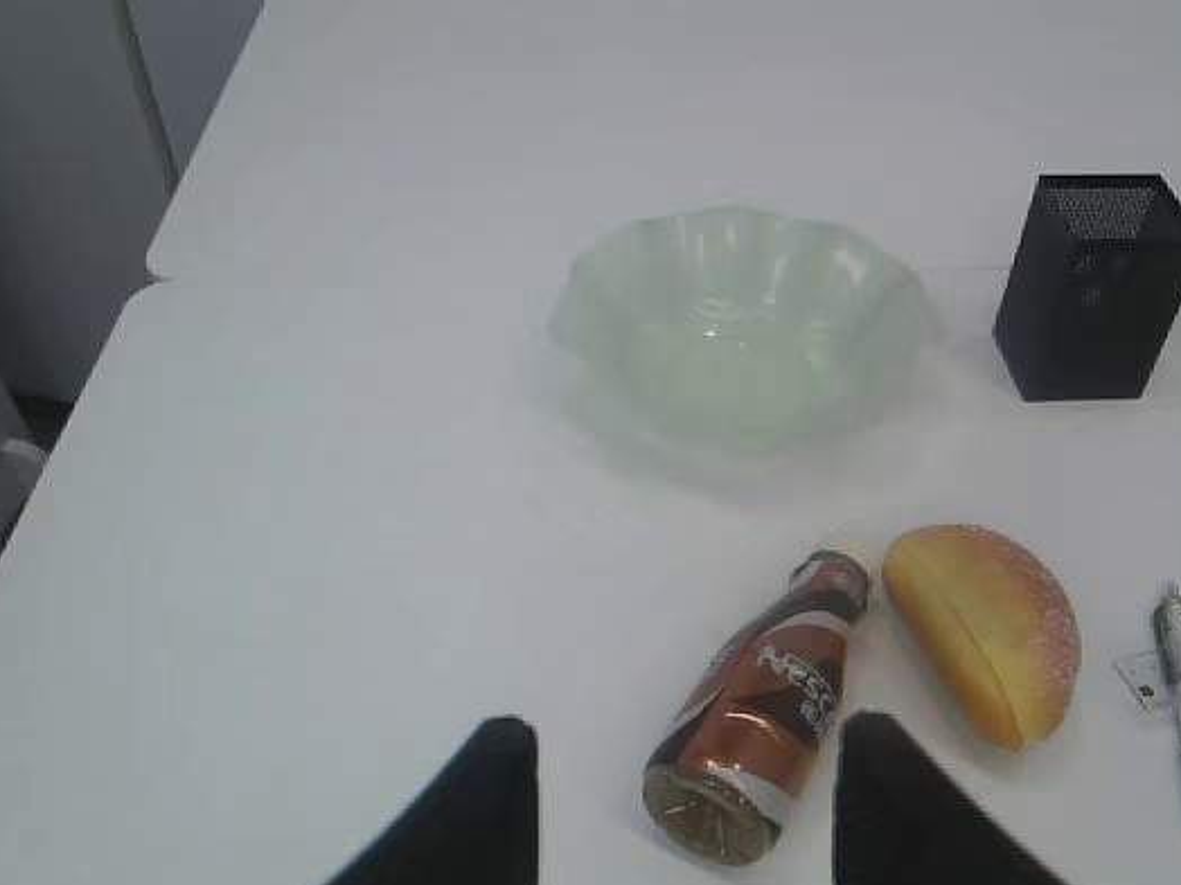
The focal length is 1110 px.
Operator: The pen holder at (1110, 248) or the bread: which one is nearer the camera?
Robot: The bread.
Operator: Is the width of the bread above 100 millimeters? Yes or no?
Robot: No.
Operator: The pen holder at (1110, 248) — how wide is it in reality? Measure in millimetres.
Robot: 94 millimeters.
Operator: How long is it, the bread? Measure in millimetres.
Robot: 101 millimeters.
